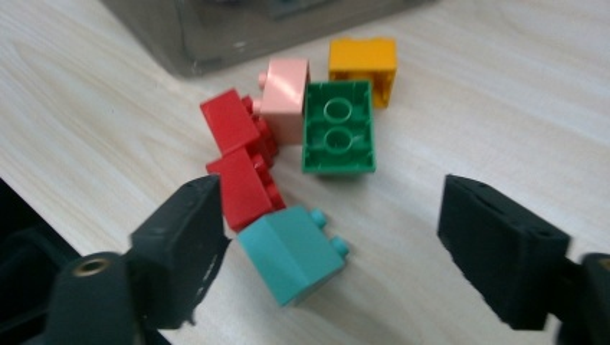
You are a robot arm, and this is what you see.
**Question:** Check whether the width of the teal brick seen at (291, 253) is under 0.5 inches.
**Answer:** No.

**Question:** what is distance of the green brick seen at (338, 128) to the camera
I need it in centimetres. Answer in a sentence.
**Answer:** The green brick seen at (338, 128) appears at a camera distance of 14.5 centimetres.

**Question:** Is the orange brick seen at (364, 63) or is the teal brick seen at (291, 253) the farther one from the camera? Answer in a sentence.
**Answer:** For the orange brick seen at (364, 63) versus the teal brick seen at (291, 253), the deeper object is the orange brick.

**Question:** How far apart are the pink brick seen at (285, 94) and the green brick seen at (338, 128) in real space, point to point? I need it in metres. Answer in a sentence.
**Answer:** The straight-line distance between the pink brick seen at (285, 94) and the green brick seen at (338, 128) is 0.030 metres.

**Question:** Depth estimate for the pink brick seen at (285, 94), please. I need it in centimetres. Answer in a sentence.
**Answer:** The pink brick seen at (285, 94) sits 14.6 centimetres from the camera.

